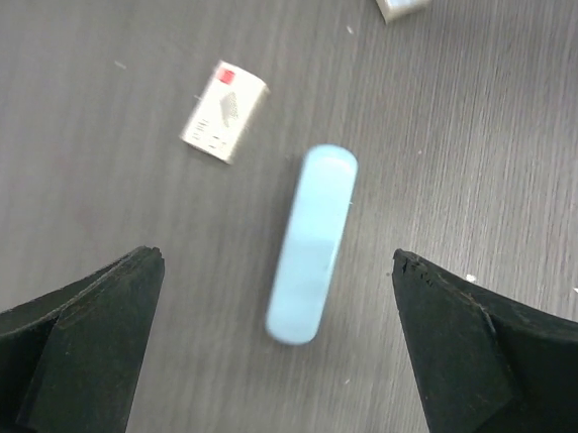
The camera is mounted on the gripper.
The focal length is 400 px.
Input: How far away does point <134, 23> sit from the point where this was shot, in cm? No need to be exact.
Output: 26
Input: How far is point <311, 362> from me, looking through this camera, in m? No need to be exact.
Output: 0.24
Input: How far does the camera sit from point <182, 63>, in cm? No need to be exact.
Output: 26
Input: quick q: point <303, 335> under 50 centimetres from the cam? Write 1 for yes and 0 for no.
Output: 1
